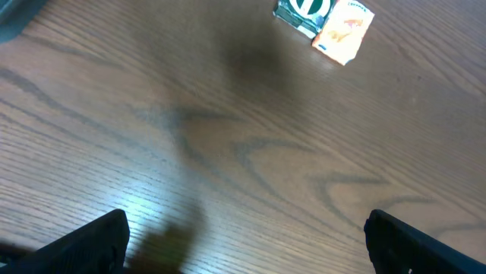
Prompt: What planar move lines the claw up with the green packet at (304, 14), no forward motion? No need to be exact.
Response: 7cm right; 8cm up.

Prompt: How far do the arm's fingertips sit from the snack packet at (338, 40)? No need to be exact.
Response: Around 28cm.

Prompt: If the hand keeps moving straight where it points, how far until the fingertips are level with the green packet at (304, 14)? No need to be exact.
Response: Around 26cm.

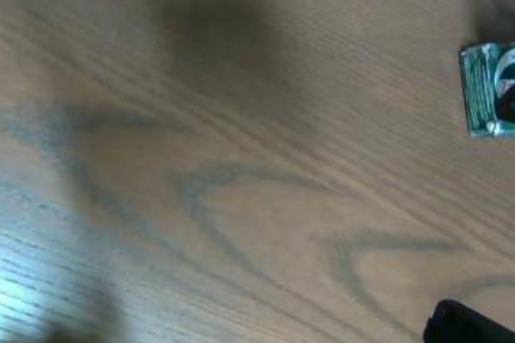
Prompt: How far do the arm's fingertips sit from the green packet at (492, 62)? No need to be exact.
Response: Around 32cm.

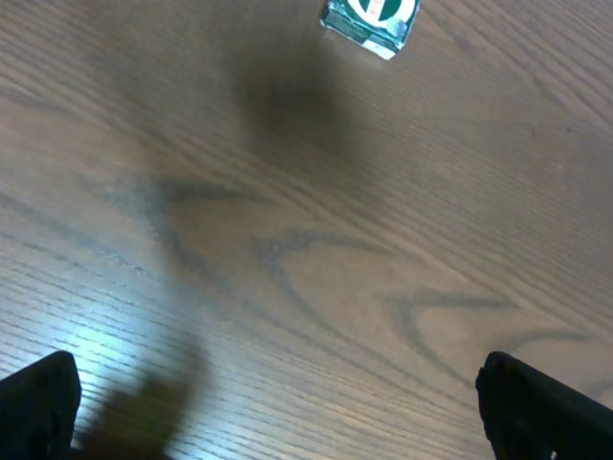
Prompt: How far do the arm's fingertips sit from the green packet at (372, 21)? No need to be exact.
Response: Around 28cm.

